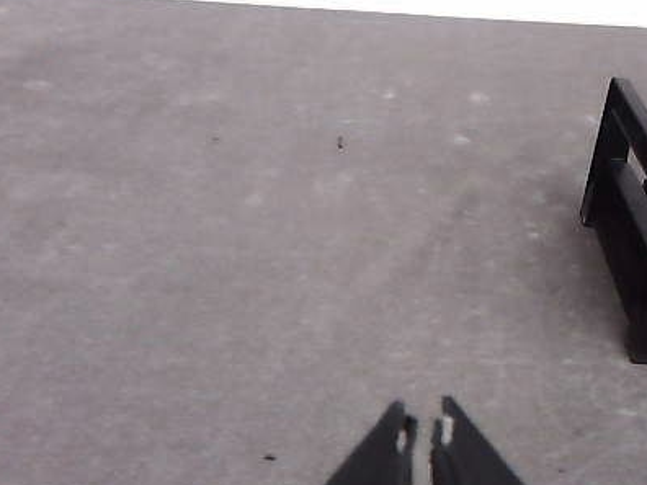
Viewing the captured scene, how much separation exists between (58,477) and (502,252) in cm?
22.0

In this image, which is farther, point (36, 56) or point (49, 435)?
point (36, 56)

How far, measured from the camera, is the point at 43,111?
51.1 cm

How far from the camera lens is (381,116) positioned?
0.510 m

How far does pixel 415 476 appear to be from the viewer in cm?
11.3

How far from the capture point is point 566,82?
56.8 centimetres

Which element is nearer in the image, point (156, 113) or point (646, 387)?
point (646, 387)

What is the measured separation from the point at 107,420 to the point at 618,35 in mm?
585

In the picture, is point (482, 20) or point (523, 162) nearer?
point (523, 162)

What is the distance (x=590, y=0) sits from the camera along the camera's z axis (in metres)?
0.680

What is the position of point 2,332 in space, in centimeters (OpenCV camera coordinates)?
(-12.9, 3.7, 32.4)

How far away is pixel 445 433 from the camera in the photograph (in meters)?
0.110

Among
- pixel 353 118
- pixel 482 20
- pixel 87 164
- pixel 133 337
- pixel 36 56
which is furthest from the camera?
pixel 482 20

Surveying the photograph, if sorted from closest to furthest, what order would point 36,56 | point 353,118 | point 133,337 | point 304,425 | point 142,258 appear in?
point 304,425, point 133,337, point 142,258, point 353,118, point 36,56

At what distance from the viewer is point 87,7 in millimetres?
709

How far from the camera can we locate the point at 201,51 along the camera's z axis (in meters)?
0.617

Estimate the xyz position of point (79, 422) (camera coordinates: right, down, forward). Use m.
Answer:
(-0.086, 0.064, 0.281)

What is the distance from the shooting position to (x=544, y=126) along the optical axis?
49.8 cm

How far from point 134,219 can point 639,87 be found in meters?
0.393

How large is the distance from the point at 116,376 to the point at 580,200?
10.39 inches

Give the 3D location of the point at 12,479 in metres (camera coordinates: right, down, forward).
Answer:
(-0.101, 0.078, 0.260)

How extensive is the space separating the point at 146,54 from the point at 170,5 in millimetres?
134

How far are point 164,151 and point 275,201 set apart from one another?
0.092 meters
